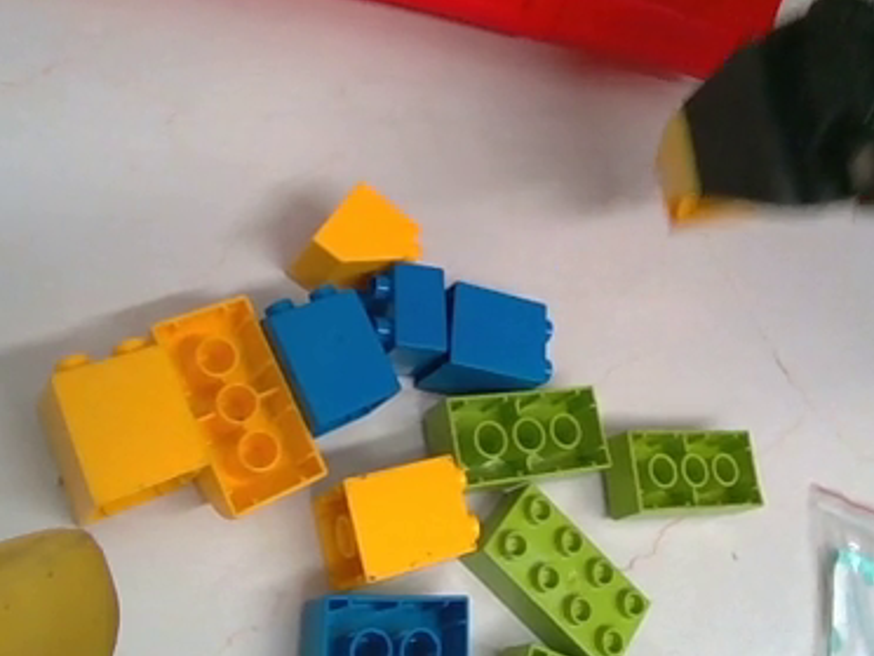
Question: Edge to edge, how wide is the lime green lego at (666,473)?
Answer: Just about 3 cm.

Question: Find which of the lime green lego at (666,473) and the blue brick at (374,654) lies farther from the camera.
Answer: The lime green lego is more distant.

